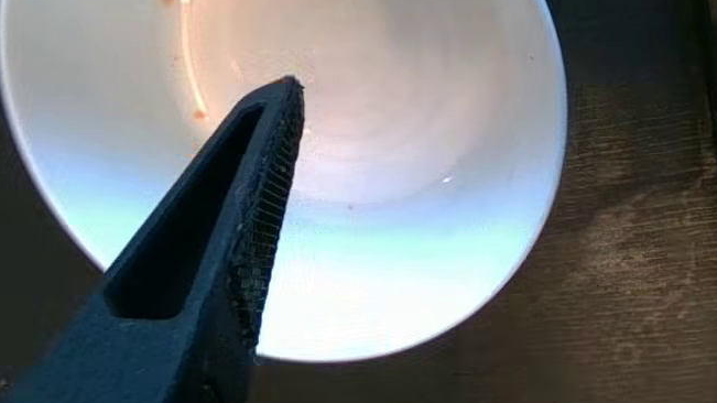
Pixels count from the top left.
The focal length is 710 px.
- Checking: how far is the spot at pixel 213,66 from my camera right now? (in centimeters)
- ~19.3cm
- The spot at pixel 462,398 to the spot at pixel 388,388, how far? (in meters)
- ~0.024m
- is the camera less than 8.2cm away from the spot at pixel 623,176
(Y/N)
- N
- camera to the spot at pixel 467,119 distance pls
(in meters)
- ~0.175m
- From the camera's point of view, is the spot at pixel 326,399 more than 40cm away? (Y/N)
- N
